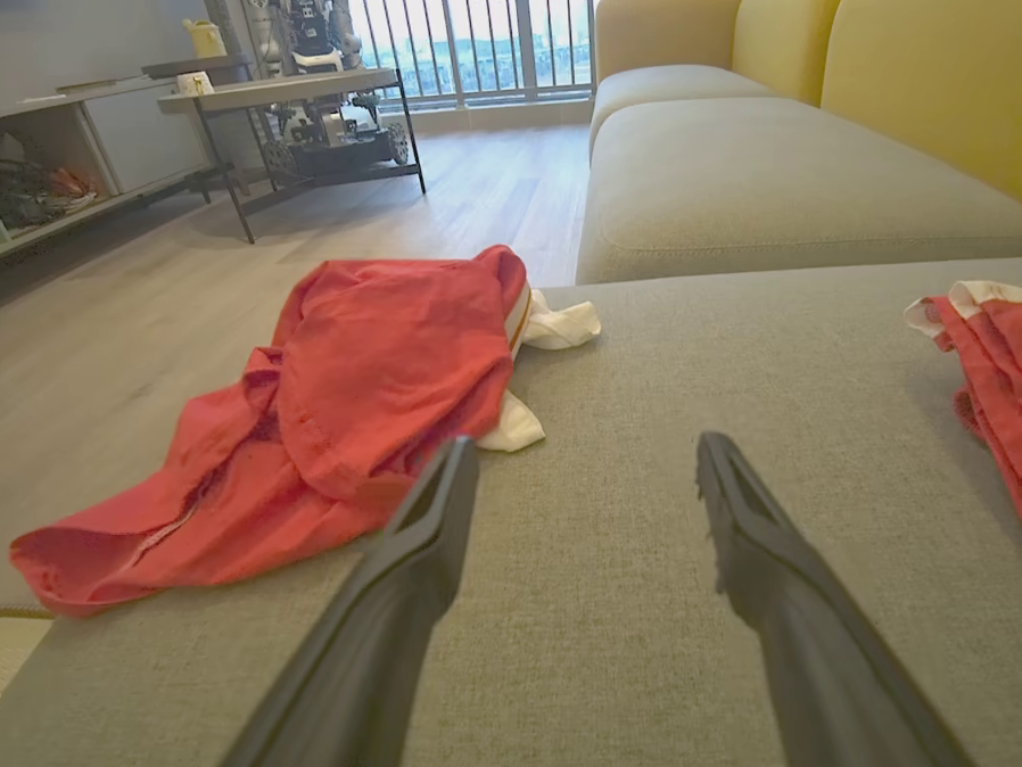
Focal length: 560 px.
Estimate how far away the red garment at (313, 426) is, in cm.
27.8
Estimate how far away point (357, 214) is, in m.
1.970
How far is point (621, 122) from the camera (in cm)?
123.8
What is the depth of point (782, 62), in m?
1.579
